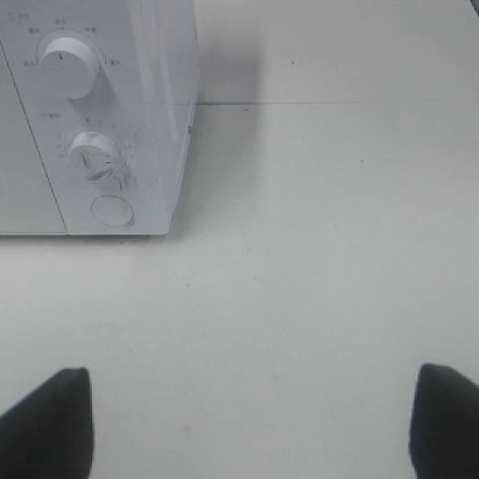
The photo shows the microwave at 36,117, relative to the round button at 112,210, on the left.
the on-screen vertical direction for getting the round button to the microwave at 36,117 is up
